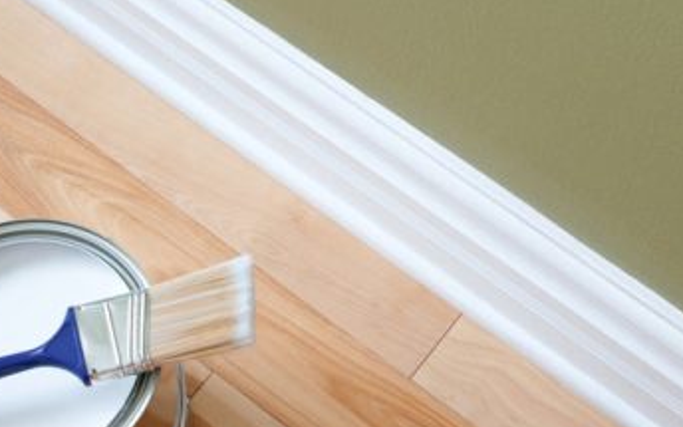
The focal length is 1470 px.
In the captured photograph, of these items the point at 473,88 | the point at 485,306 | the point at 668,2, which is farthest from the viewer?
the point at 485,306

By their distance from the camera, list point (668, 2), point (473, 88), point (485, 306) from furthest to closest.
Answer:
point (485, 306), point (473, 88), point (668, 2)

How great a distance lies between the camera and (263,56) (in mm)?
1202

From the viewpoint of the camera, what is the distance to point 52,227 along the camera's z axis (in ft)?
3.54

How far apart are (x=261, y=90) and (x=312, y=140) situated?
60 millimetres

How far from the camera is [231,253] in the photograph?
127 centimetres

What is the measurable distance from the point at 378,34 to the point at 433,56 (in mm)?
58

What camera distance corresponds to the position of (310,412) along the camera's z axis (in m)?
1.22

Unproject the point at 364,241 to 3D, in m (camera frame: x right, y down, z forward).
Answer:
(0.02, 0.02, 1.27)

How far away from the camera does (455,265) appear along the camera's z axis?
4.01 feet

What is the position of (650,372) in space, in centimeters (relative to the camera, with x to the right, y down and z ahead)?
(24, 12, 114)

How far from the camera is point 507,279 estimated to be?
1187 mm

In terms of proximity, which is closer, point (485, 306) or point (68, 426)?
point (68, 426)

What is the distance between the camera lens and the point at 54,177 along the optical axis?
51.0 inches

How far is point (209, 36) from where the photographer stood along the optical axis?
4.04 ft

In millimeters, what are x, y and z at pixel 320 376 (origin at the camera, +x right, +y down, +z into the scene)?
(-17, 135, 1229)

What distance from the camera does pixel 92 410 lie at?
1045mm

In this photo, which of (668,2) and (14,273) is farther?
(14,273)

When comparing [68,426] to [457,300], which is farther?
[457,300]

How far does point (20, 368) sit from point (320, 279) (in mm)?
316

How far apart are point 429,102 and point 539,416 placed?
290 mm

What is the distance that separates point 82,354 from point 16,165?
0.33m

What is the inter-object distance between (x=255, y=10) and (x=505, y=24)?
305 mm
